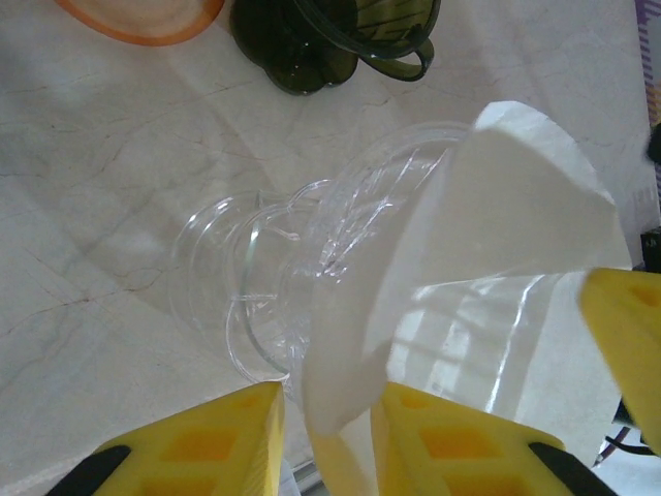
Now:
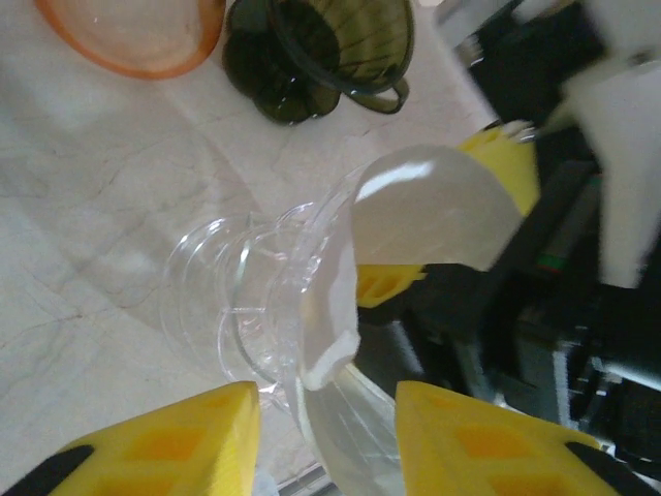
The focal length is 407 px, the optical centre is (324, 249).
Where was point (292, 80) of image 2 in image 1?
[306, 44]
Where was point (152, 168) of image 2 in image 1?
[157, 143]
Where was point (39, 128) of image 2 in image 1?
[36, 101]
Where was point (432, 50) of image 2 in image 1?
[457, 9]
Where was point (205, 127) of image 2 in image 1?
[212, 98]
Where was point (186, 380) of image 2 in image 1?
[198, 364]
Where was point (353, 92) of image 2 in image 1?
[372, 56]
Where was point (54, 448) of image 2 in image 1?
[66, 433]
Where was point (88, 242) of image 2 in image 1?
[92, 222]
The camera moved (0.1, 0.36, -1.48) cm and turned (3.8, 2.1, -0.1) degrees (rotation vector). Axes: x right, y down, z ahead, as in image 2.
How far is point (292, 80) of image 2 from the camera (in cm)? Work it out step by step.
Match in image 1: (306, 44)
Lens distortion: small
Without the rotation = (306, 44) rotated by (-3.8, -2.1, 0.1) degrees = (292, 76)
Disparity in y = 76 - 80 = -4 px, too small to triangulate
Depth ~ 28.6 cm
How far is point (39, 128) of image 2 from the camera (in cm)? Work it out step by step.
Match in image 1: (36, 101)
Lens distortion: small
Without the rotation = (36, 101) rotated by (-3.8, -2.1, 0.1) degrees = (20, 127)
Disparity in x = 20 - 39 = -19 px
Pixels from centre = 20 - 324 = -304 px
Depth = (focal length * move right - pixels from centre * move ahead) / disparity = (407 * 0.1 - (-304) * (-1.48)) / (-19) = (40.7 - 449.92) / (-19) = -409.22 / (-19) = 21.5 cm
